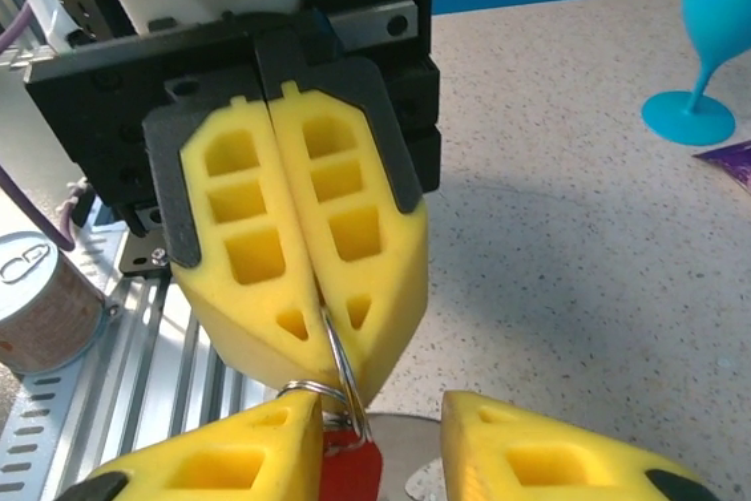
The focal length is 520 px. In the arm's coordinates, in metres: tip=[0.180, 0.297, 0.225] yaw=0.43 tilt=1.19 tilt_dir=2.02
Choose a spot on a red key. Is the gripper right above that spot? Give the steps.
Red key: pixel (347, 491)
Spot straight below the gripper: (381, 417)
Offset right in the picture ≈ -0.008 m
Offset up in the picture ≈ -0.007 m
Picture right, in the arm's axes = (cos(yaw), sin(yaw)) = (cos(0.43), sin(0.43)) = (0.909, 0.417)
Picture up, in the arm's axes = (-sin(yaw), cos(yaw)) = (-0.417, 0.909)
Move = offset right · picture right + offset up · picture up = -0.008 · (0.909, 0.417) + (-0.007) · (-0.417, 0.909) = (-0.004, -0.010) m
New position = tip + move = (0.180, 0.297) + (-0.004, -0.010) = (0.176, 0.287) m
Distance to move = √((-0.004)² + (-0.010)²) = 0.011 m
Lined up (within 0.02 m)? 0.011 < 0.02, so yes
